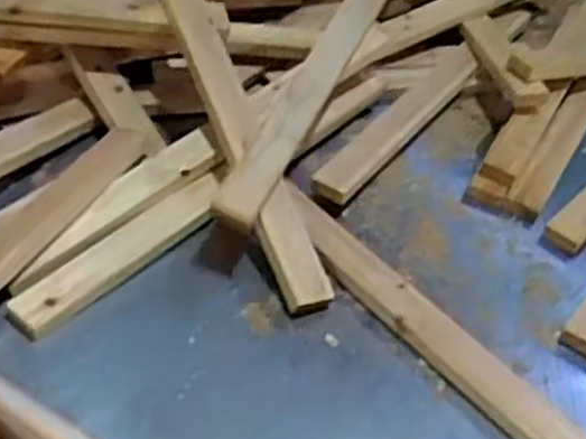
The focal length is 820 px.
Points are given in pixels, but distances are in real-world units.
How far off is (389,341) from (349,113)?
0.34m

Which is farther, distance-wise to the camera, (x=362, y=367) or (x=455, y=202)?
(x=455, y=202)

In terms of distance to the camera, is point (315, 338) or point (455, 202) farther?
point (455, 202)

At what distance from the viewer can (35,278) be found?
29.29 inches

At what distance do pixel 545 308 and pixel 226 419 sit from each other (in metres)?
0.34

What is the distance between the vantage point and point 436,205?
902mm

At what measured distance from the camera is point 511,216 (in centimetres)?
88.7

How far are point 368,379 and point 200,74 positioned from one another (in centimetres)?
39.0

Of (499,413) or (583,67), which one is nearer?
(499,413)

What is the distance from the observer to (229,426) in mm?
660

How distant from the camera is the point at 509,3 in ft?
3.95

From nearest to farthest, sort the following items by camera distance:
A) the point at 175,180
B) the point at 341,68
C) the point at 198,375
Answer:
the point at 198,375 → the point at 175,180 → the point at 341,68

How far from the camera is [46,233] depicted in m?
0.77

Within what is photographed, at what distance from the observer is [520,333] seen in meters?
0.77

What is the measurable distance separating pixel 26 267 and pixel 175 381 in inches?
7.05

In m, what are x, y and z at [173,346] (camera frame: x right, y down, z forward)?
(-0.104, 0.111, 0.716)

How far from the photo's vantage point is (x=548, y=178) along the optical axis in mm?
941

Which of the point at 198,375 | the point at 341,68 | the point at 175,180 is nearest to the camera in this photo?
the point at 198,375

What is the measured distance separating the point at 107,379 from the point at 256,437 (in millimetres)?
130

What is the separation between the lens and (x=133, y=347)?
0.71 meters

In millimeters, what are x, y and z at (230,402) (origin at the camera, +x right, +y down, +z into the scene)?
(-52, 151, 678)

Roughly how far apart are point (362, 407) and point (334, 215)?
0.24 meters

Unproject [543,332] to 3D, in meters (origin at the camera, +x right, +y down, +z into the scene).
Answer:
(0.238, 0.107, 0.773)
